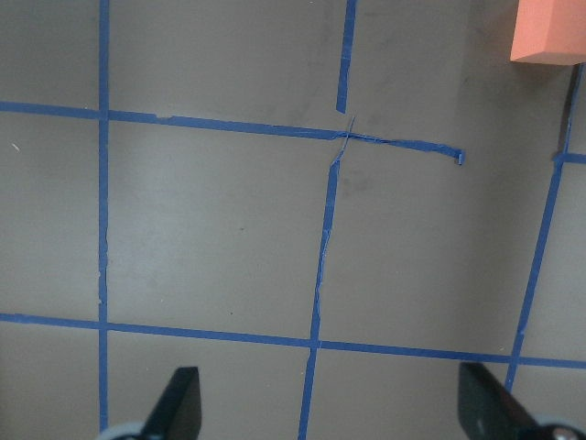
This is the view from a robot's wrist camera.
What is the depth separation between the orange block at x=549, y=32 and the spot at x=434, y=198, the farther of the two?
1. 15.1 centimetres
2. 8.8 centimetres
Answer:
2
